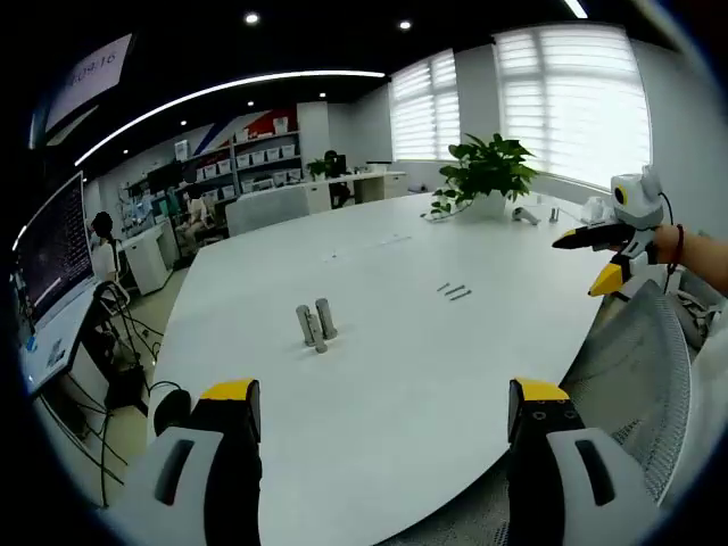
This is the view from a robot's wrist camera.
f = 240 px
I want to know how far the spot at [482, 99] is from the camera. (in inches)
81.7 in.
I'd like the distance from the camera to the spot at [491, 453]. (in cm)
18.1 cm.
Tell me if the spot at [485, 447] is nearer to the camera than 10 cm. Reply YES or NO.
NO.
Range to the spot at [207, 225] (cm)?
326.0 cm.
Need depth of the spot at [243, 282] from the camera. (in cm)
55.8 cm.
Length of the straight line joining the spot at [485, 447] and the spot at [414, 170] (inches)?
156.4 in.
